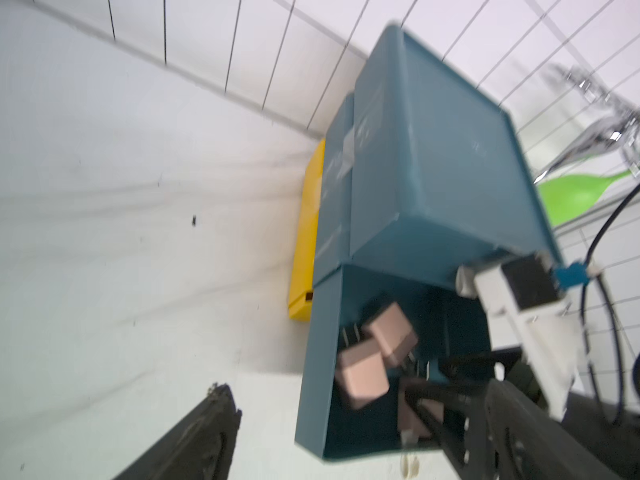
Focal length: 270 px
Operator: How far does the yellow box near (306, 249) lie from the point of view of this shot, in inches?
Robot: Roughly 11.7 in
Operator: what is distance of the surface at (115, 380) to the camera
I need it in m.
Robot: Roughly 0.245 m
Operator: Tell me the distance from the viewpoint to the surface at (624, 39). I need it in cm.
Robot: Roughly 32.3 cm
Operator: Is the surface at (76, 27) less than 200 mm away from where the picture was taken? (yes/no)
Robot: No
